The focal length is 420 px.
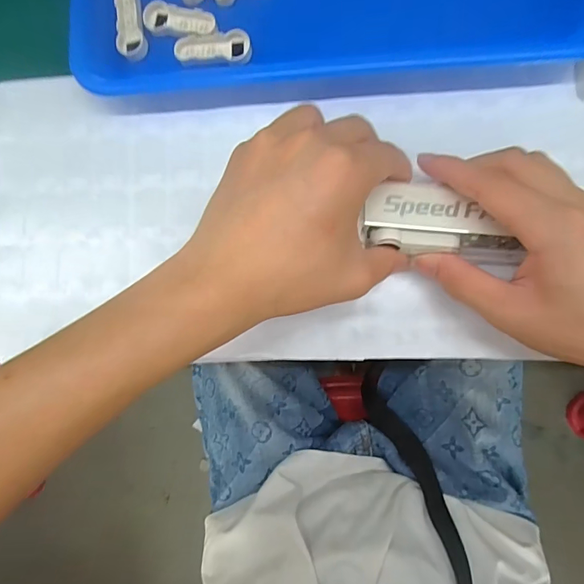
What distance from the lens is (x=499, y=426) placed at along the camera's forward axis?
410mm

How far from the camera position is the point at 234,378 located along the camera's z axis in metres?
0.443

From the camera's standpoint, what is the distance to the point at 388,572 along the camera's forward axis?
36.0 centimetres

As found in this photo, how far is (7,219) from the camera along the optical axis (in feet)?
0.982

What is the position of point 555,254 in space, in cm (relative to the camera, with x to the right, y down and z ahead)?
(12.3, -1.8, 19.5)

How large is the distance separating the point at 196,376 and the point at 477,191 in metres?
0.370

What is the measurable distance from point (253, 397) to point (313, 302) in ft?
0.887

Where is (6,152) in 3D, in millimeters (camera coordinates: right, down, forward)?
(-202, -99, 294)

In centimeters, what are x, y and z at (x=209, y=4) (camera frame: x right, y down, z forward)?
(-5.6, -19.5, 28.0)

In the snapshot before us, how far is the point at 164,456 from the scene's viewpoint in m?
1.021

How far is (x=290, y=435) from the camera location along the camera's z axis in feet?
1.424

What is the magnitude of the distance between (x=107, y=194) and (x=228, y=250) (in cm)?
15.7

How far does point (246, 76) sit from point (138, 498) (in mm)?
1028

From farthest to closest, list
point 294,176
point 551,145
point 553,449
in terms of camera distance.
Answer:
point 553,449, point 551,145, point 294,176

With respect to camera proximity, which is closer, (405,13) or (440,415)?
(405,13)

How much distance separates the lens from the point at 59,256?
29.7 cm

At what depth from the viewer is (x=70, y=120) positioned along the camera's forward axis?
0.969 feet

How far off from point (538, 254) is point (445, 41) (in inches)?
6.62

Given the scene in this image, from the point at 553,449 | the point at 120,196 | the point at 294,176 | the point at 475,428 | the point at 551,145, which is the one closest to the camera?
the point at 294,176

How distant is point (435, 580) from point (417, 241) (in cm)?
30.8

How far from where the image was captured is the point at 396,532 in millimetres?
369

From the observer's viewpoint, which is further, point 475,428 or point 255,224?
point 475,428
